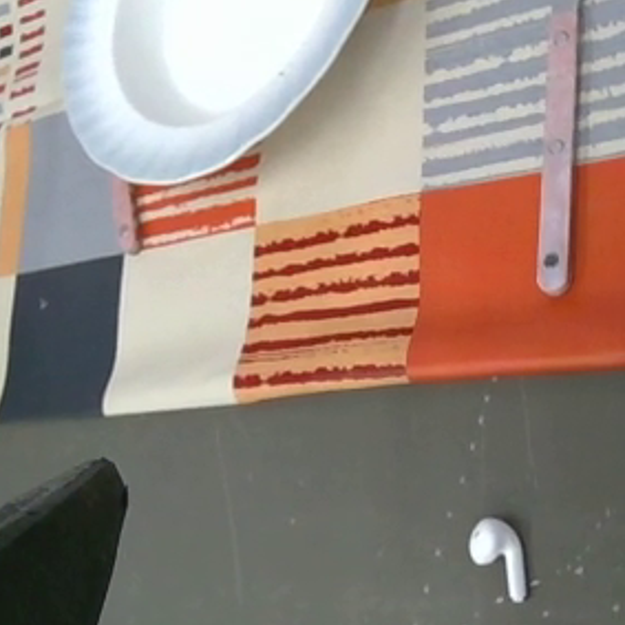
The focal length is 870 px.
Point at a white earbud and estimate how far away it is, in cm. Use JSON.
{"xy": [495, 539], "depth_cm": 31.7}
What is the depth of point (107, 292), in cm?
46.4
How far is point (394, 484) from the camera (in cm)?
35.4
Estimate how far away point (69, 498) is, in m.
0.125
